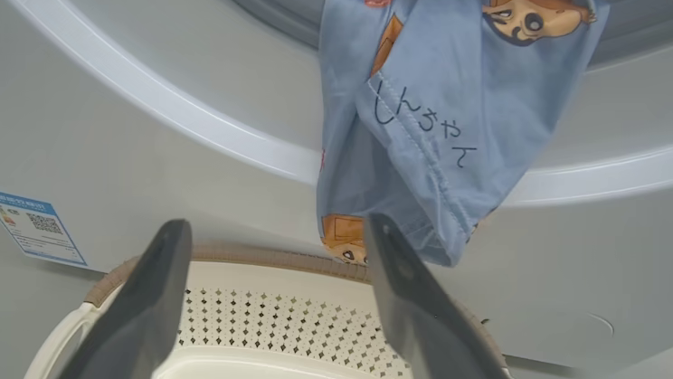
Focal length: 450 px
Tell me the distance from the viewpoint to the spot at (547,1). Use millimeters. That's 217 mm.
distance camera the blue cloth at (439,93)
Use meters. Close to 0.217 m.
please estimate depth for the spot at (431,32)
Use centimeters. 21.1 cm, roughly.
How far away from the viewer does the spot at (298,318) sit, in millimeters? About 385 mm from the camera.
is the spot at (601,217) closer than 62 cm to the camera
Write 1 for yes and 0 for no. 1
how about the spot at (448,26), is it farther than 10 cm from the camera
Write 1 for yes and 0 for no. 1
